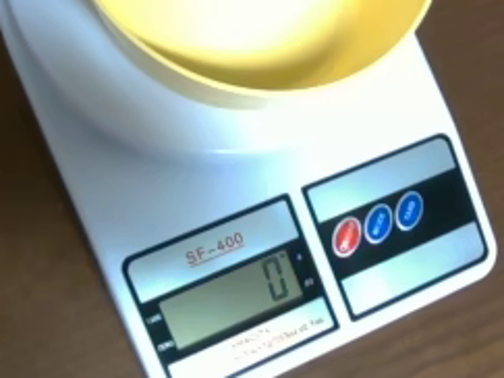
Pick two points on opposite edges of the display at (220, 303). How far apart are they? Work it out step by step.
Actual span ≈ 5.0 cm
Edges: (169, 326), (292, 272)
Apparent span = √((292 − 169)² + (326 − 272)²) = 134 px
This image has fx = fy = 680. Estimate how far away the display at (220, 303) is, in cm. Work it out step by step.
Distance from the camera = focal length × actual span ÷ apparent span = 680 × 5.0 ÷ 134 = 25.4 cm
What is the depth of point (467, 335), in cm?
29.1
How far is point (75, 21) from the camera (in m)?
0.214
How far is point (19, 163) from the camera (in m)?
0.255
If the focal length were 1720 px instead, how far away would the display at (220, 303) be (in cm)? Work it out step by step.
Distance from the camera = focal length × actual span ÷ apparent span = 1720 × 5.0 ÷ 134 = 64.2 cm
